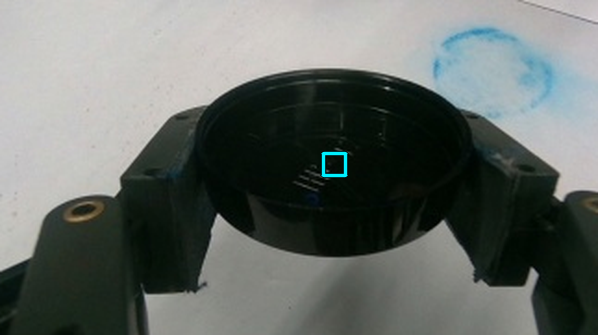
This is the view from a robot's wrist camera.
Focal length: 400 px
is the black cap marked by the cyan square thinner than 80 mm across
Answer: Yes
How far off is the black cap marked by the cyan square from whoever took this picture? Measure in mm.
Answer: Roughly 102 mm
